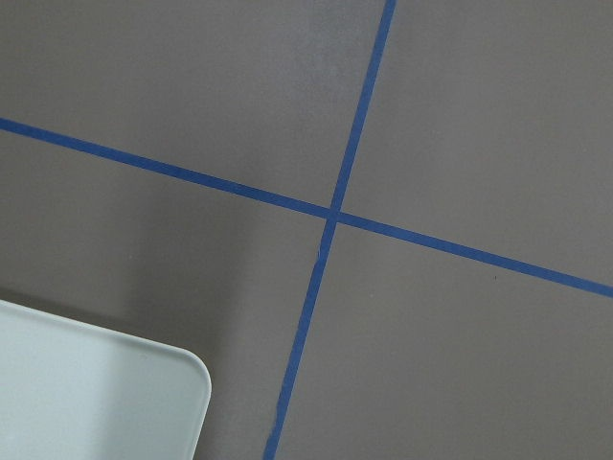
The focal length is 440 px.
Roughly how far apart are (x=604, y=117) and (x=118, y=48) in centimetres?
47.5

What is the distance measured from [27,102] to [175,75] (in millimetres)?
135

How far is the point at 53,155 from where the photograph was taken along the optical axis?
39.6 centimetres

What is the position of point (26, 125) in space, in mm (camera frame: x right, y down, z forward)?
(-252, -93, 396)

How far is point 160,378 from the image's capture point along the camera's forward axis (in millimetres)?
386

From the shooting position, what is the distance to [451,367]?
41.0cm

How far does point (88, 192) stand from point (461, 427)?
0.402 m

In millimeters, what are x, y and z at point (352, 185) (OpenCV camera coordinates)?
(43, -40, 415)

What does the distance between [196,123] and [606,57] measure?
0.413m

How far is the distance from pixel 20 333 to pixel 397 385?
335mm

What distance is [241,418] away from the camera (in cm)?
39.2

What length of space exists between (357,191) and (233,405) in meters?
0.224

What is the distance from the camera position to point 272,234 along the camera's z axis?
0.406 m

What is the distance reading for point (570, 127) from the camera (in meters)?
0.435

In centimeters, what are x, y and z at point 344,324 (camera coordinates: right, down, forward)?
(3.4, 8.8, 40.5)

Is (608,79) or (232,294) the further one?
(608,79)

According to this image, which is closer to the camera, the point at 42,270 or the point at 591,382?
the point at 42,270

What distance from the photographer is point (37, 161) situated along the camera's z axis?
395 mm

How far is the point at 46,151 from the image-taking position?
396mm

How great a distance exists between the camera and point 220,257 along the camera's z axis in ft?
1.317

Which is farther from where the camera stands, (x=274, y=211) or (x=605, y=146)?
(x=605, y=146)
